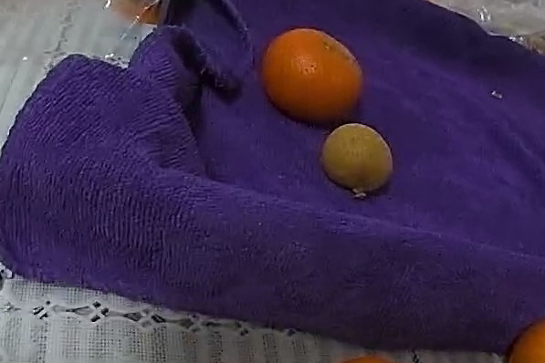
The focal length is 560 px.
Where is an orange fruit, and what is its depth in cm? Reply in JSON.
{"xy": [309, 74], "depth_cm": 20.3}
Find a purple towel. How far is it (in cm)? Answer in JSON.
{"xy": [157, 181], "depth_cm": 12.0}
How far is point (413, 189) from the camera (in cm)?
22.5
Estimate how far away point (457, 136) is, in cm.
27.3
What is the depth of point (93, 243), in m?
0.127
